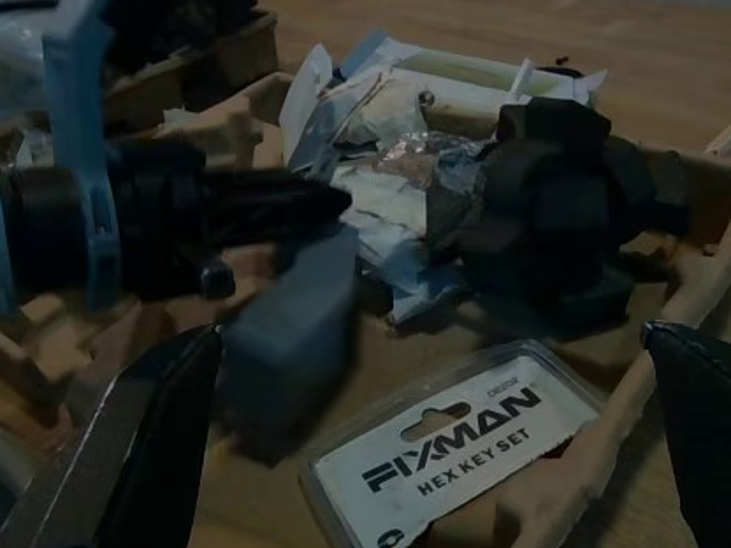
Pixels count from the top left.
Input: camera to the grey block at (290, 329) distance pls
[inches] Roughly is fine.
Output: The camera sees the grey block at (290, 329) at a depth of 12 inches.
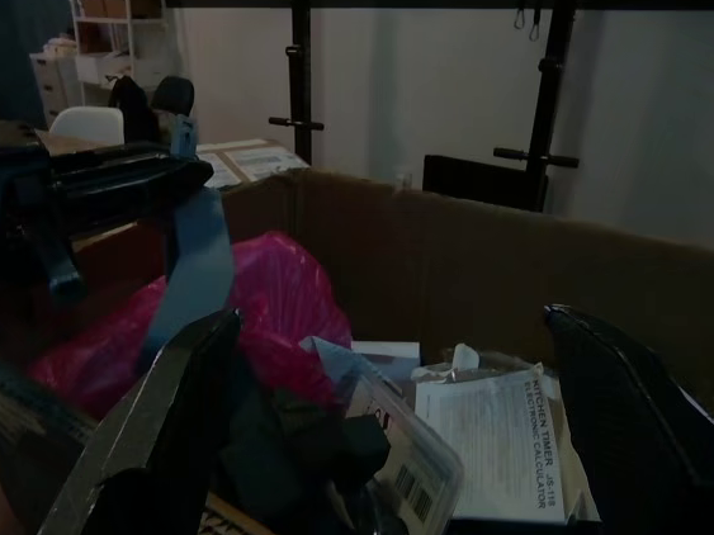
Input: camera to the crumpled pink plastic bag at (263, 294) distance pls
[inches] Roughly is fine.
Output: The camera sees the crumpled pink plastic bag at (263, 294) at a depth of 12 inches.
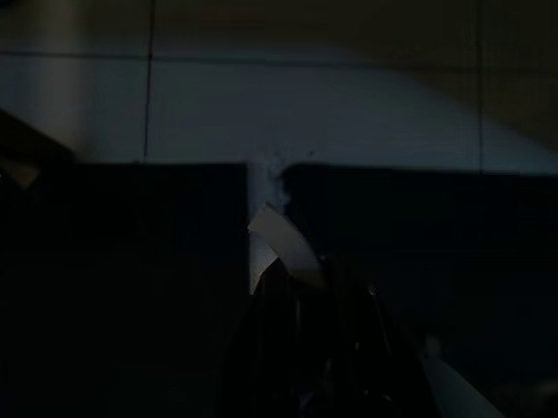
Input: camera to pixel (58, 136) distance pls
[inches] Roughly is fine.
Output: The camera sees pixel (58, 136) at a depth of 27 inches.
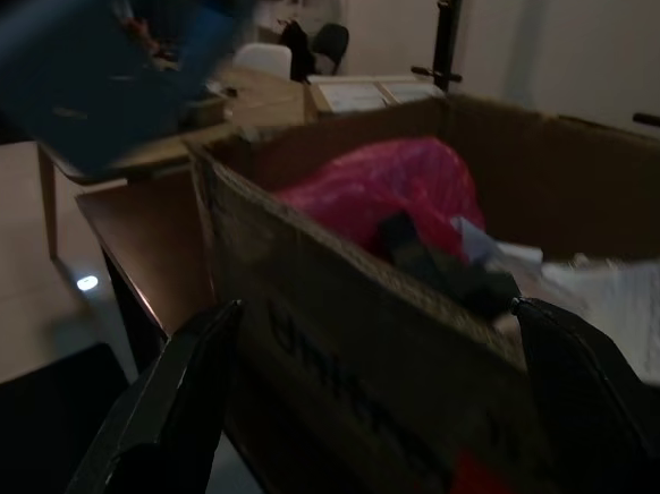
Input: camera to the pink bag at (391, 186) distance pls
[inches] Roughly is fine.
Output: The camera sees the pink bag at (391, 186) at a depth of 12 inches.
